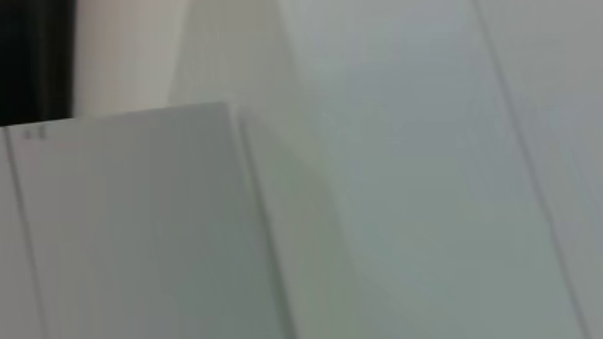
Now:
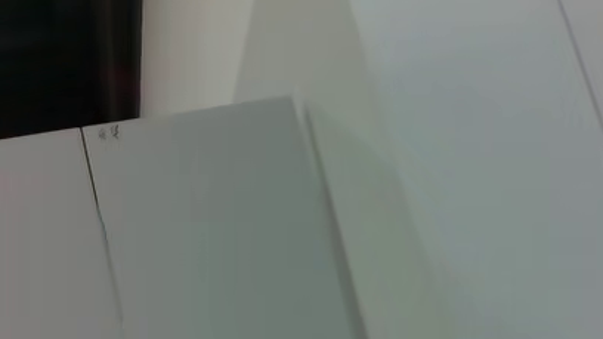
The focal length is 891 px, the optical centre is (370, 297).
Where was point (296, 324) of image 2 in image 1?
[227, 333]
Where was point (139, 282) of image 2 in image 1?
[65, 286]
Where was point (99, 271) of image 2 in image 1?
[23, 275]
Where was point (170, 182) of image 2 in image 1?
[100, 185]
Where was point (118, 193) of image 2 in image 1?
[45, 195]
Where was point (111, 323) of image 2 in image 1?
[34, 329]
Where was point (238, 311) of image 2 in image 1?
[168, 318]
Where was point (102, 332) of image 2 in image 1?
[25, 338]
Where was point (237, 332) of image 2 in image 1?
out of view
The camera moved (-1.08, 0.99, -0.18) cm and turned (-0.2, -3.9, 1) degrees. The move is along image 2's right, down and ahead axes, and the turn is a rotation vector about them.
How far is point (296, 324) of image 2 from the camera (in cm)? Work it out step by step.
Match in image 1: (227, 333)
Lens distortion: small
Without the rotation = (227, 333) rotated by (0.2, 3.9, -1) degrees = (289, 332)
Parallax in y = 332 - 324 = 8 px, too small to triangulate
Depth by eye ~ 146.1 cm
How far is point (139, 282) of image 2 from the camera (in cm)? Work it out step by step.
Match in image 1: (65, 286)
Lens distortion: small
Without the rotation = (65, 286) rotated by (0.2, 3.9, -1) degrees = (131, 288)
Parallax in x = 131 - 139 = -8 px, too small to triangulate
Depth by eye ~ 145.1 cm
